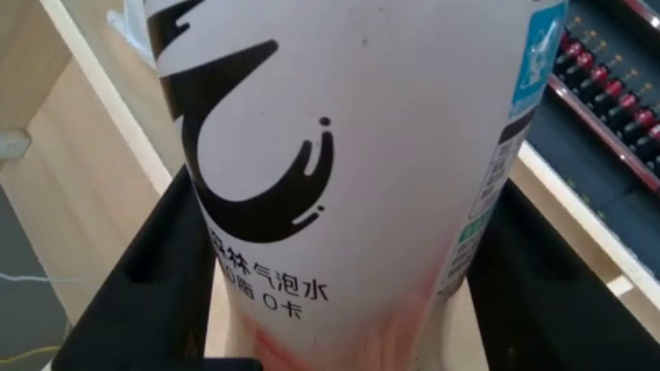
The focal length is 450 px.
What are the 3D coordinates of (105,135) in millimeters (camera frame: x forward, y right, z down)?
(1107, -577, -128)

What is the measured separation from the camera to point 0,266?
1178 millimetres

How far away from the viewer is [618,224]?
1877 mm

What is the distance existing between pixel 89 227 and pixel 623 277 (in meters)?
1.16

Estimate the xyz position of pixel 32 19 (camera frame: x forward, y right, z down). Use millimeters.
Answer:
(983, -698, -388)

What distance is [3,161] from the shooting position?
1259 mm

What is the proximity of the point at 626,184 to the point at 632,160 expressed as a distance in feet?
0.34

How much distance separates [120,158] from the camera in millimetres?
1090

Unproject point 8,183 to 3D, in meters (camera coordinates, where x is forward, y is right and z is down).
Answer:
(1.310, -0.988, -0.005)

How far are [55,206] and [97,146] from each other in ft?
0.82

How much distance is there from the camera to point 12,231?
126.5 centimetres

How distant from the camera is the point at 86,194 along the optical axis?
1157 millimetres

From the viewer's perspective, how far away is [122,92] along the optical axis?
1.014 feet

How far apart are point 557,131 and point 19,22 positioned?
6.413 ft

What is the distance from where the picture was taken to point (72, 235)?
1188 mm

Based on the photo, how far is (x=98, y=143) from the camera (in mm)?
1124
